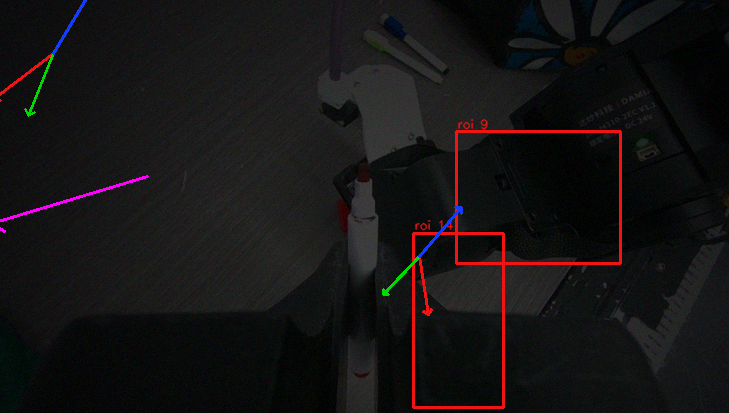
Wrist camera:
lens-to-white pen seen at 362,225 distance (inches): 4.2
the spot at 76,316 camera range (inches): 13.4
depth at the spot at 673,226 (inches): 5.7
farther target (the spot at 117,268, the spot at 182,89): spot at 182,89
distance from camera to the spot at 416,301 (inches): 3.5
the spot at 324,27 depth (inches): 18.5
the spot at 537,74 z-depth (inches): 19.2
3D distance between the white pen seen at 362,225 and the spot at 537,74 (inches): 18.9
